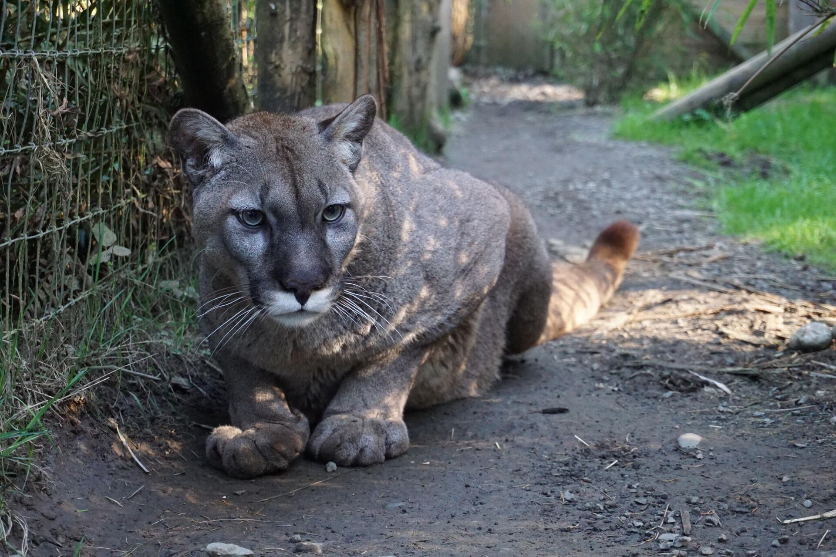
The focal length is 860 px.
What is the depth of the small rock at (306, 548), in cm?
288.7
